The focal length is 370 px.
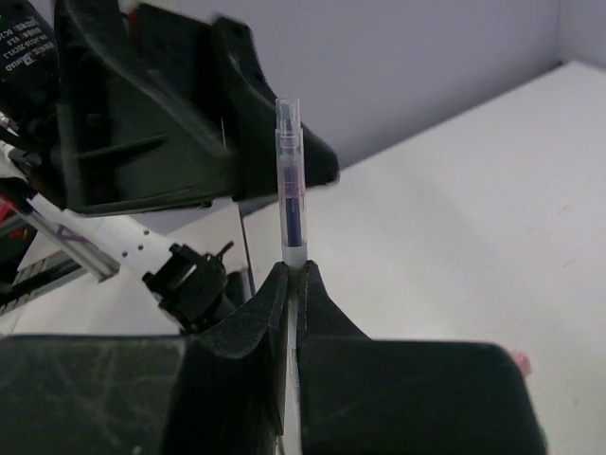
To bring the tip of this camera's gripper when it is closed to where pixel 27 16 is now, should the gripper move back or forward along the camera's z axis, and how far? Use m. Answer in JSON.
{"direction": "forward", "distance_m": 0.052}

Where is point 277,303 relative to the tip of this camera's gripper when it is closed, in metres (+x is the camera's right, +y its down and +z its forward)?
(-0.003, 0.002, -0.050)

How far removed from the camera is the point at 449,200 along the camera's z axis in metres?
0.559

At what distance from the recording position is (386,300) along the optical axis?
18.77 inches

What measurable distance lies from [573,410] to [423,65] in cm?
58.0

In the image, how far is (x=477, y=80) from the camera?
2.378 ft

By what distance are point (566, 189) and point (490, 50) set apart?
0.345 meters

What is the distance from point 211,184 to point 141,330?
0.570 metres

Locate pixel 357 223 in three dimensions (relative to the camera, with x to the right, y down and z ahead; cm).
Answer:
(7.4, -0.2, 59.7)

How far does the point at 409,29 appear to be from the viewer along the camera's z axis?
2.094 ft

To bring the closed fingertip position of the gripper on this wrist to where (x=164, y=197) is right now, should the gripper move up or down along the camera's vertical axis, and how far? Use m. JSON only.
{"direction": "up", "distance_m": 0.029}

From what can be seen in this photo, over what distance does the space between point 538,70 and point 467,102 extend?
16.0 cm

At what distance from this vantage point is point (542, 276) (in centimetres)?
42.3

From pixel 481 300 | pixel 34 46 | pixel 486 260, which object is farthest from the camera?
pixel 486 260

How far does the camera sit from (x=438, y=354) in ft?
0.108

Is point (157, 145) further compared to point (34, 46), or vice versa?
point (34, 46)

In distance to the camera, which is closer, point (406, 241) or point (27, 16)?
point (27, 16)

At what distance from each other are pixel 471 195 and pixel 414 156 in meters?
0.148

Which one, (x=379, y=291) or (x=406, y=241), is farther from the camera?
(x=406, y=241)

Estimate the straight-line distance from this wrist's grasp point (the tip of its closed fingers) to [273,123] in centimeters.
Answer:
6.9

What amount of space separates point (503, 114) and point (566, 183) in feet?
0.684

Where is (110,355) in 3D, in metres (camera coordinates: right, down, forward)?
(-0.018, 0.012, 0.033)

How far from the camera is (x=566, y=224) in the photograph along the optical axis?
1.503ft

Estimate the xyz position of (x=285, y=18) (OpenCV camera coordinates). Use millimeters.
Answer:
(-41, -325, 582)

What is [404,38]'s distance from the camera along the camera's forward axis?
25.38 inches

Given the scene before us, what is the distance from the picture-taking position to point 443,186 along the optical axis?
0.585 meters

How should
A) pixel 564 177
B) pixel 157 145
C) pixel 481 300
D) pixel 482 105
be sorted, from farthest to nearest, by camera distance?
pixel 482 105 → pixel 564 177 → pixel 481 300 → pixel 157 145
